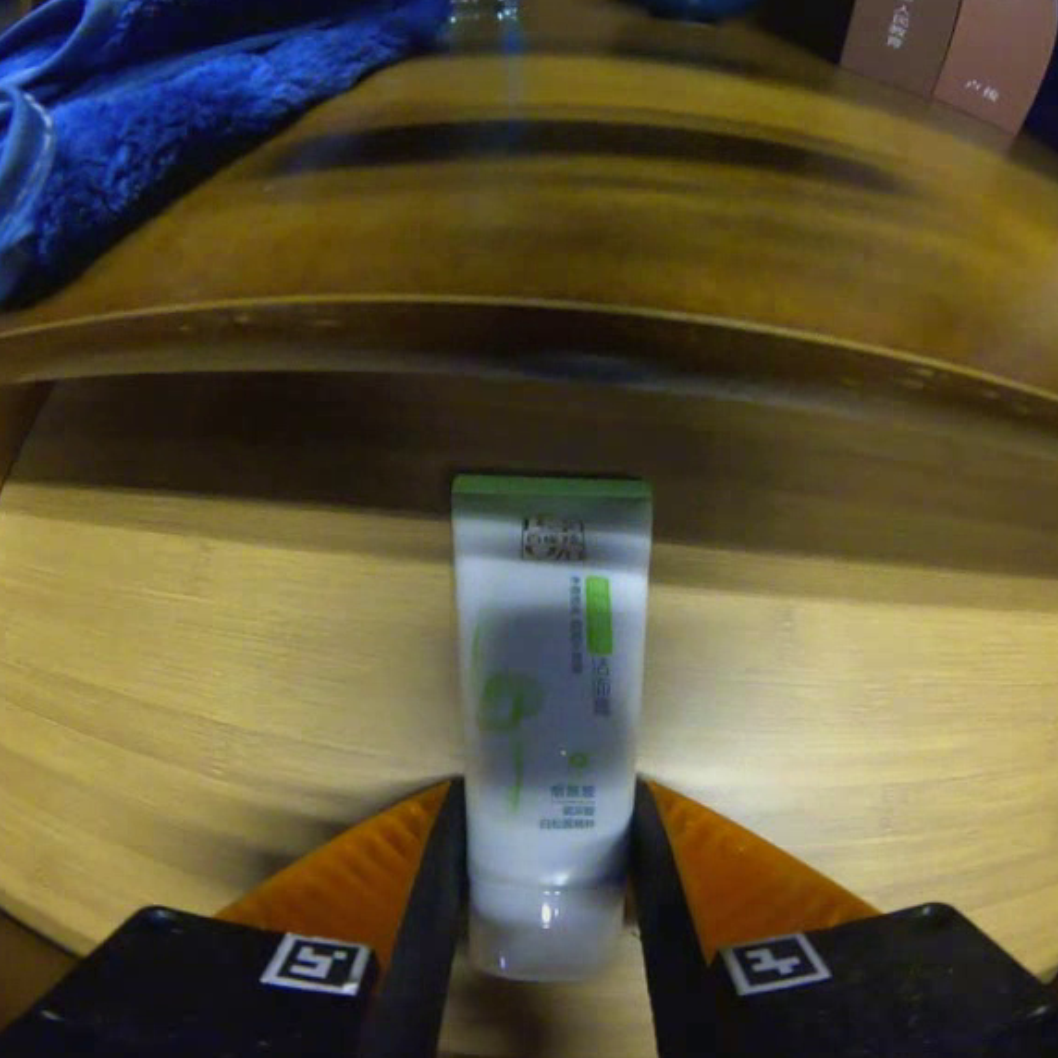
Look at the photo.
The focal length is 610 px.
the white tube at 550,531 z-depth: 13.6 cm
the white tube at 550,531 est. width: 3.7 cm
